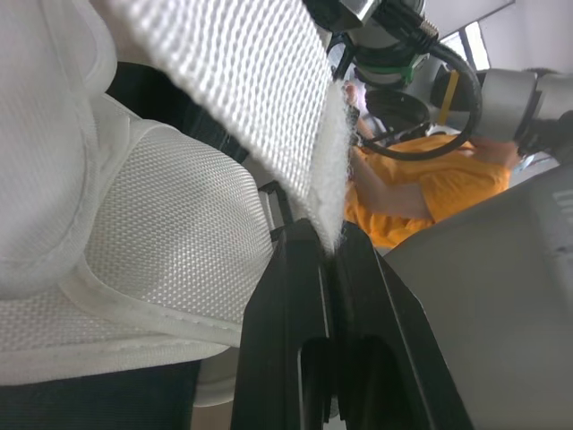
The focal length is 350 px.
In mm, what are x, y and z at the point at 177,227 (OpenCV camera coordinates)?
(-36, 5, 114)

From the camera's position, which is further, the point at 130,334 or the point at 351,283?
the point at 130,334

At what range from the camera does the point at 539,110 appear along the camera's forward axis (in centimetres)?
30.0

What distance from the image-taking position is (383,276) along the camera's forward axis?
0.069 m

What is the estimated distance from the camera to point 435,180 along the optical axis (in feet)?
3.049

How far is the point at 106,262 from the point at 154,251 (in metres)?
0.014

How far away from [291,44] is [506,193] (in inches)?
11.06

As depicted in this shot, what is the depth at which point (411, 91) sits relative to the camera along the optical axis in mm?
319

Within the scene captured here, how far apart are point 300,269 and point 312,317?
11mm

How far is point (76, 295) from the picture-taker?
92 millimetres

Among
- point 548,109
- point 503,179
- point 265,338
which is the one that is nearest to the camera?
point 265,338

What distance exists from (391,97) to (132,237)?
290 millimetres

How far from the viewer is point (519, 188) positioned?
28.2 centimetres

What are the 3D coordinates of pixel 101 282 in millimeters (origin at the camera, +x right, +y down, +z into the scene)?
(-50, 19, 93)

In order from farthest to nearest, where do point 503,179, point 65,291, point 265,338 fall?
point 503,179 → point 65,291 → point 265,338

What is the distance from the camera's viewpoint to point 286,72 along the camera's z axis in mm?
73

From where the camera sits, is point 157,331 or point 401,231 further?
point 401,231

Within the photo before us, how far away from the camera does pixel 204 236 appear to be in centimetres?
12.0

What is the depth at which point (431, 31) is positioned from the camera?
0.741ft

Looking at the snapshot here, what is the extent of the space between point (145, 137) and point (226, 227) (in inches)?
1.68

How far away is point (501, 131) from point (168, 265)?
33.0 centimetres

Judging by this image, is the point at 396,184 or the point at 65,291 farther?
the point at 396,184

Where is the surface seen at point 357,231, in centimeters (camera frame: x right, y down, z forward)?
(1.5, 0.4, 7.8)
